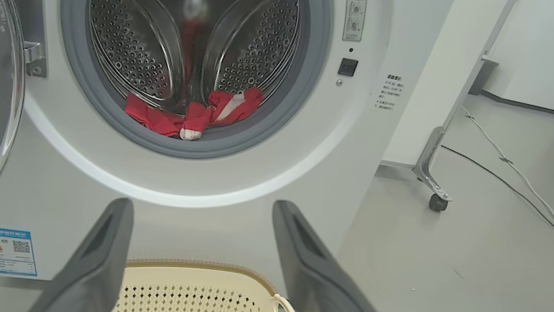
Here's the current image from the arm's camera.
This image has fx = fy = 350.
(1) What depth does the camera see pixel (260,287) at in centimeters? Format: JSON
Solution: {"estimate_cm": 52.5}
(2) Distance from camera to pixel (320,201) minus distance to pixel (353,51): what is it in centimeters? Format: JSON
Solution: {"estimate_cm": 9.2}
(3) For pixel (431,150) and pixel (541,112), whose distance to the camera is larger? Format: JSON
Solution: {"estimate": "pixel (541,112)"}
